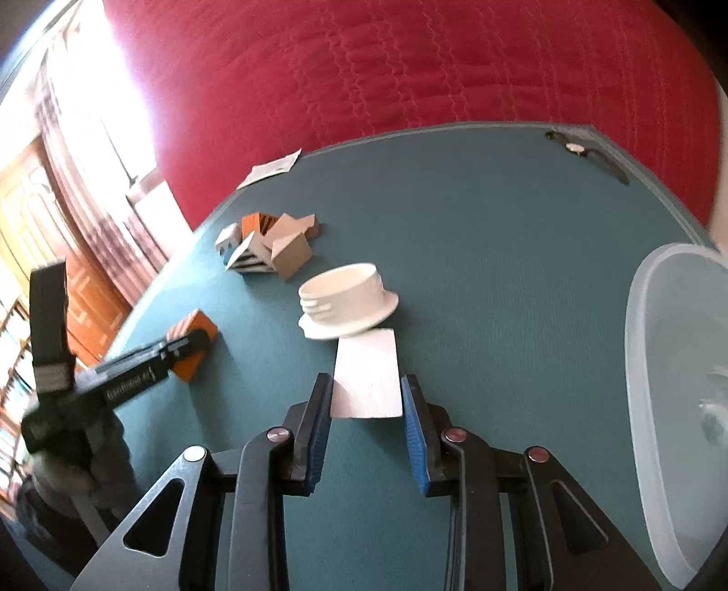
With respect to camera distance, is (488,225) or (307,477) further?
(488,225)

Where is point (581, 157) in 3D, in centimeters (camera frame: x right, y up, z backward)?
(29.0, 20.4, -25.3)

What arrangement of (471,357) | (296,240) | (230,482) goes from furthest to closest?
1. (296,240)
2. (471,357)
3. (230,482)

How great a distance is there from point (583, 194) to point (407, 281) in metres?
0.22

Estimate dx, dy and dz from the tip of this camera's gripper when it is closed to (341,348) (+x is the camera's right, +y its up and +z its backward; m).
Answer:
(-0.013, 0.018, -0.007)

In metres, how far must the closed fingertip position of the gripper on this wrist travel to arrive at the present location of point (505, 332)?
0.09

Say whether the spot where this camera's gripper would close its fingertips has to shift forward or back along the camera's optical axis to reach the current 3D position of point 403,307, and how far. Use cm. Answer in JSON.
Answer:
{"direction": "forward", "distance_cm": 5.6}

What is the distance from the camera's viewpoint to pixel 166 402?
192mm

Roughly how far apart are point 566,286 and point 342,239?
0.20m

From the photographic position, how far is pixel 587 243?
0.17 metres

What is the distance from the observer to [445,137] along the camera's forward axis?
1.258 feet

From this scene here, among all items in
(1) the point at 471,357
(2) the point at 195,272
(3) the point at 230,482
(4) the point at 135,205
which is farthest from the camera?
(4) the point at 135,205

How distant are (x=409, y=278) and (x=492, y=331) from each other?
2.90 inches

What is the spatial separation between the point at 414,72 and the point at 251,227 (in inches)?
16.69

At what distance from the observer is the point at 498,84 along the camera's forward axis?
35.4 centimetres

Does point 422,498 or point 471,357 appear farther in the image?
point 471,357

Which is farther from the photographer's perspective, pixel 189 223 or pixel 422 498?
pixel 189 223

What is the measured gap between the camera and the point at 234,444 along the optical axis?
5.92 inches

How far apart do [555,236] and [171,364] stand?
0.31 m

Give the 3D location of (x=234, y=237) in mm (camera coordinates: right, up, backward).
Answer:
(-161, 88, -311)

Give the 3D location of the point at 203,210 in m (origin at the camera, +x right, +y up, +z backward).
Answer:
(-0.528, 0.324, -0.770)

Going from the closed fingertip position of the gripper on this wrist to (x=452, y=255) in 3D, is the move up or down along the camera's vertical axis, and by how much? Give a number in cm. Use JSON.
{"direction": "up", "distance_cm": 7.8}

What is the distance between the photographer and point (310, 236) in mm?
280

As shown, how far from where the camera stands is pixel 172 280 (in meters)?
0.35

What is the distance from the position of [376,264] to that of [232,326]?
5.28 inches

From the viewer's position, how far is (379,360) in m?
0.13

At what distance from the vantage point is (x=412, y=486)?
4.38 inches
